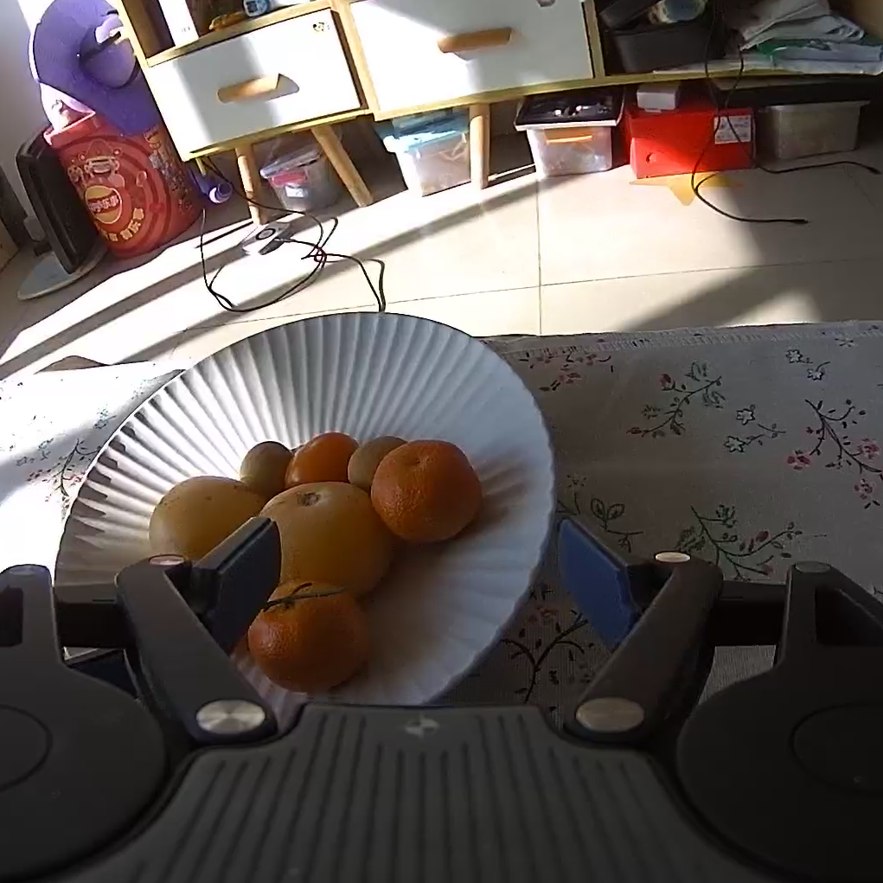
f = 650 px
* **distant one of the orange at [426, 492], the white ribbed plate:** the white ribbed plate
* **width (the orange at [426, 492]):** 0.04 meters
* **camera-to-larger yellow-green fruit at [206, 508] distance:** 0.23 meters
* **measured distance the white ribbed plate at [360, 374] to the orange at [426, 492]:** 0.10 meters
